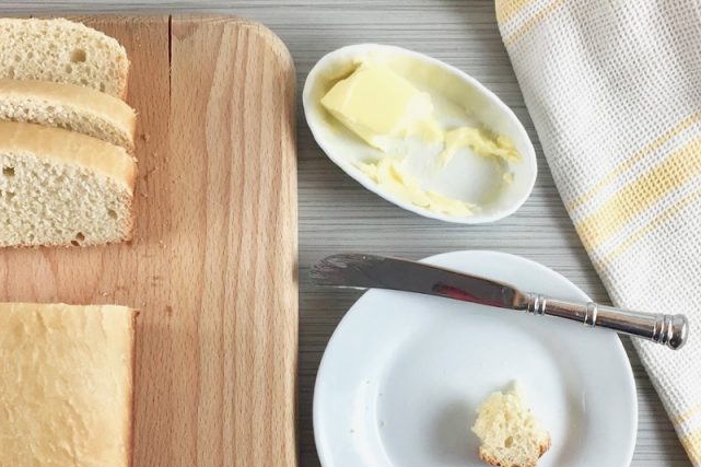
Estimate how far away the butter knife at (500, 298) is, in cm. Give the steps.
Opposite edges: (317, 264), (688, 331)
True size parallel to the image plane ≈ 19.6 cm
Size in the image = √((688 − 317)² + (331 − 264)²) = 377 px
Focal length ≈ 1200 px
Depth = focal length × true size ÷ size in the image = 1200 × 19.6 ÷ 377 = 62.4 cm
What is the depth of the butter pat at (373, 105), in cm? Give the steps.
Opposite edges: (348, 75), (435, 139)
True size parallel to the image plane ≈ 5.7 cm
Size in the image = √((435 − 348)² + (139 − 75)²) = 108 px
Depth = focal length × true size ÷ size in the image = 1200 × 5.7 ÷ 108 = 63.3 cm
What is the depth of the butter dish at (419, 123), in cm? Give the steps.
Opposite edges: (305, 78), (532, 192)
True size parallel to the image plane ≈ 13.6 cm
Size in the image = √((532 − 305)² + (192 − 78)²) = 254 px
Depth = focal length × true size ÷ size in the image = 1200 × 13.6 ÷ 254 = 64.3 cm
